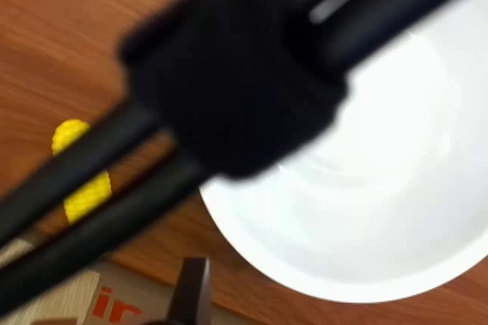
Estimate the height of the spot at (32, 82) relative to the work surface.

0 mm

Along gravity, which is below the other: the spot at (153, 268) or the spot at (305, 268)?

the spot at (153, 268)

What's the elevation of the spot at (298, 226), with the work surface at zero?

28 mm

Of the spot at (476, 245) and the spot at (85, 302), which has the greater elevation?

the spot at (476, 245)

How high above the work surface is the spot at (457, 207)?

46 mm

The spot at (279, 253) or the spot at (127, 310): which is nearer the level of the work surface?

the spot at (127, 310)

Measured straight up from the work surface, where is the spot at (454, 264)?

67 mm

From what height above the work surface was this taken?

361 mm

